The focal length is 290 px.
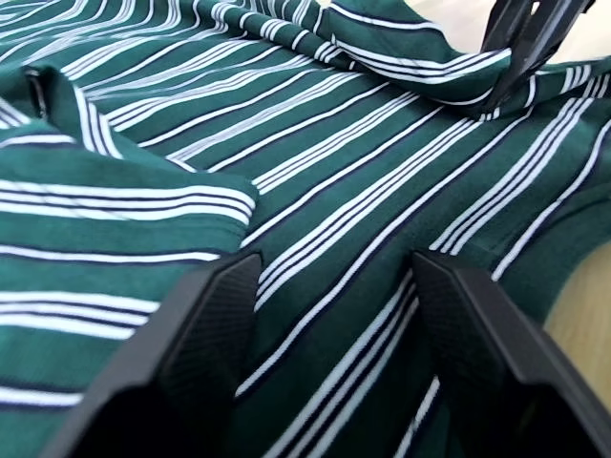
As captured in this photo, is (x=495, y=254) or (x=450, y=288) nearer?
(x=450, y=288)

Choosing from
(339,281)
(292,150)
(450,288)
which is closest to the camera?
(450,288)

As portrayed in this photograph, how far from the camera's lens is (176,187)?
0.345 ft

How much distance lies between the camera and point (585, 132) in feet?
0.427

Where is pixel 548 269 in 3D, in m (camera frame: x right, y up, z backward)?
(0.075, -0.008, -0.093)

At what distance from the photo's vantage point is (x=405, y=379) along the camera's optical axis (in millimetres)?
84

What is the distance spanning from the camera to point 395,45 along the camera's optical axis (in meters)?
0.156

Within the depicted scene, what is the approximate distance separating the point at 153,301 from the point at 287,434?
2.01 inches

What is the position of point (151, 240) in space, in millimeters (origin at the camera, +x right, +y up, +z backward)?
(-53, 1, -94)

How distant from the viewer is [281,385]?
0.079m

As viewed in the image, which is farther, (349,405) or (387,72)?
(387,72)

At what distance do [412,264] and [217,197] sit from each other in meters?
0.072

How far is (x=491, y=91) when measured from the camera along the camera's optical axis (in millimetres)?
137

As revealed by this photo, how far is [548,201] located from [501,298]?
7.1cm

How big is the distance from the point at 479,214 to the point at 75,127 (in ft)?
0.525

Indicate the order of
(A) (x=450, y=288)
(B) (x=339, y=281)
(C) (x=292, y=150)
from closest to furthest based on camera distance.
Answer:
1. (A) (x=450, y=288)
2. (B) (x=339, y=281)
3. (C) (x=292, y=150)

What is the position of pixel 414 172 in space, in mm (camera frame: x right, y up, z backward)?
(42, 30, -120)

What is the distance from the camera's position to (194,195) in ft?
0.343

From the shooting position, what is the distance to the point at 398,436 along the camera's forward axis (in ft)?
0.253

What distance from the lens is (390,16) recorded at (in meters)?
0.156

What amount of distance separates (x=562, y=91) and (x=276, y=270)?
16.4 cm

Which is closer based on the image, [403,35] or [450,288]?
[450,288]

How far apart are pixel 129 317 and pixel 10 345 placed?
0.028 m
